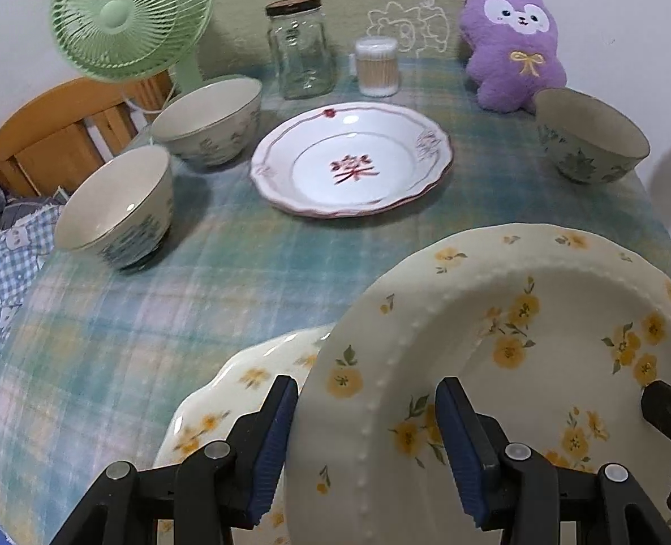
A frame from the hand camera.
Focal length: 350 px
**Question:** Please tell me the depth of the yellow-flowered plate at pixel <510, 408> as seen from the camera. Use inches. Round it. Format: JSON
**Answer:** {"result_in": 5}

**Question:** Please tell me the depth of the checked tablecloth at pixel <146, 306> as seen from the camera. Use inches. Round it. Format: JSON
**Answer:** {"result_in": 10}

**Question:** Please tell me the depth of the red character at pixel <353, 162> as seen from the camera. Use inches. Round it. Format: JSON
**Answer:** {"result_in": 13}

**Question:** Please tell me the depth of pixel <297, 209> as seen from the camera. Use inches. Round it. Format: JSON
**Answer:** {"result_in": 10}

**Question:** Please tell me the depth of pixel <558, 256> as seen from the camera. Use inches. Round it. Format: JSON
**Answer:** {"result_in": 5}

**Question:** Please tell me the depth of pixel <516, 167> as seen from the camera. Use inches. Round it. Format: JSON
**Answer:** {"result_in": 12}

